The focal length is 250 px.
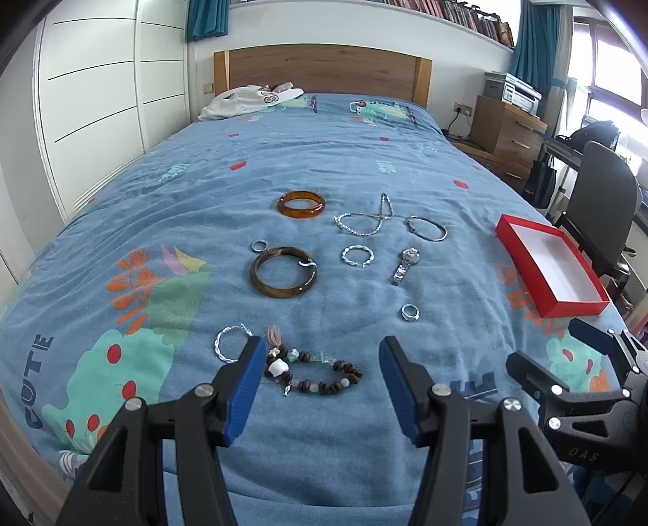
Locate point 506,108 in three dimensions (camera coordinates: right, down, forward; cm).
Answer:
(125.6, -109.0, 116.2)

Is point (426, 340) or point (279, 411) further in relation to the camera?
point (426, 340)

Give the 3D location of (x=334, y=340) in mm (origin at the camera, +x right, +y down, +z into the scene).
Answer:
(11, 74, 235)

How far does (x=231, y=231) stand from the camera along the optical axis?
34.5 centimetres

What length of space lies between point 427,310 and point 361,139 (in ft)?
2.339

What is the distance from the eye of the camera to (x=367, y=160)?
60.9cm

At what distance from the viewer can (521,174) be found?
4.767 feet

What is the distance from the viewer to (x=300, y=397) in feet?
0.627

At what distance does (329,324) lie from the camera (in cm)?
24.8

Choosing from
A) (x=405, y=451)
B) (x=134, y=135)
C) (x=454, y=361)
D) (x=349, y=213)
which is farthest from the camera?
(x=134, y=135)

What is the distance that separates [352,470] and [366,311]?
0.520 feet

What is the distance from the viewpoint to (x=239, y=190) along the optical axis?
433 mm

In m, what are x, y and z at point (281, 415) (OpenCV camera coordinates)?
(-0.034, 0.123, 0.176)

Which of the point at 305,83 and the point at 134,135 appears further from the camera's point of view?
the point at 305,83

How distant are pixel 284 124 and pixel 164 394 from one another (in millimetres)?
1033

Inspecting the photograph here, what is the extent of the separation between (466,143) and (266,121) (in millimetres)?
1425

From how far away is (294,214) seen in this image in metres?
0.377

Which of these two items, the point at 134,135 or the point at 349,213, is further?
the point at 134,135

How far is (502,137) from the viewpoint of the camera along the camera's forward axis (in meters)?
1.314

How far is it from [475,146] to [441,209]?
1.608m

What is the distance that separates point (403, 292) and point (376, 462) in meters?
0.184

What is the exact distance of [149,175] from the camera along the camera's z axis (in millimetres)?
545

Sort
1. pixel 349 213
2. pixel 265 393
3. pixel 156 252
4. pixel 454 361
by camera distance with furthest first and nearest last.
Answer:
1. pixel 349 213
2. pixel 156 252
3. pixel 454 361
4. pixel 265 393
